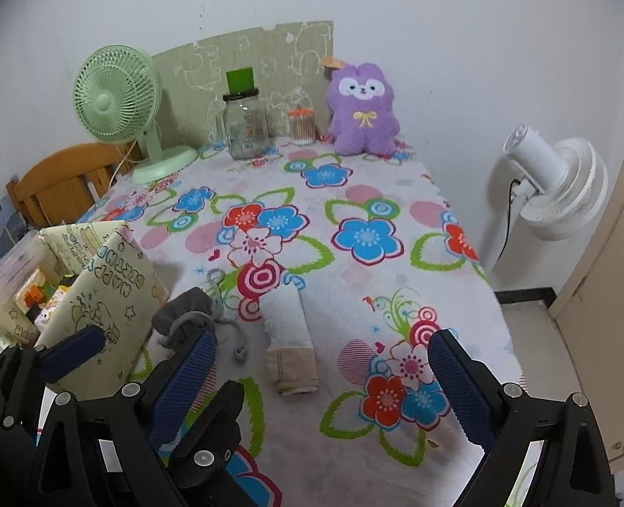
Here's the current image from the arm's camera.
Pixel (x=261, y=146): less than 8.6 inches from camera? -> No
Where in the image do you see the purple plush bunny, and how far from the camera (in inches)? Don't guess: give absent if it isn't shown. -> (x=363, y=111), 18.0 inches
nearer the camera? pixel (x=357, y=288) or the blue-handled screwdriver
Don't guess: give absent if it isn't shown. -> absent
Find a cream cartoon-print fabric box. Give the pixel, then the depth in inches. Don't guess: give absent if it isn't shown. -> (x=110, y=303), 6.8 inches
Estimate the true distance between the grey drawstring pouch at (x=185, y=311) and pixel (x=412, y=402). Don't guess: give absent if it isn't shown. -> Around 7.4 inches.
